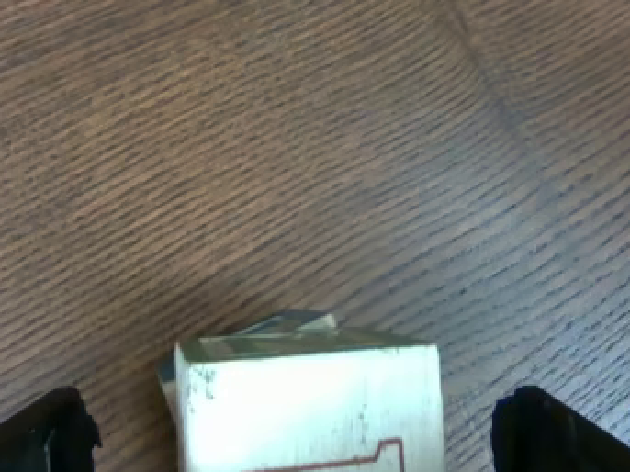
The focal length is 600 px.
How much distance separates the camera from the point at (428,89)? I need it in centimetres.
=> 14.6 centimetres
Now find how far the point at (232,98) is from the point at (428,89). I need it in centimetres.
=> 4.9 centimetres
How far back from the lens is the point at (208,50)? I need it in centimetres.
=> 13.1 centimetres
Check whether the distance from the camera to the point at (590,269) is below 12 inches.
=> yes
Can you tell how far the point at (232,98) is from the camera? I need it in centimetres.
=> 13.2 centimetres
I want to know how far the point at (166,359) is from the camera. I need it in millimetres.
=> 120 millimetres
